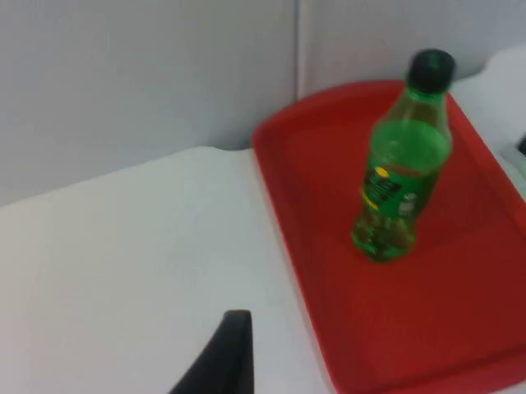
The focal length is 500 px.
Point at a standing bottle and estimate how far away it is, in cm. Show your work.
Location: (399, 189)
Endpoints: (369, 140), (441, 169)
Size in pixels = sqrt((441 - 369)^2 + (169 - 140)^2) = 78 px
Physical size ≈ 5.9 cm
Distance = focal length * physical size / size in pixels = 500 * 5.9 / 78 = 37.8 cm
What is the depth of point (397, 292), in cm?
49.9
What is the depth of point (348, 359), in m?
0.463
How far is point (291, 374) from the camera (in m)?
0.461
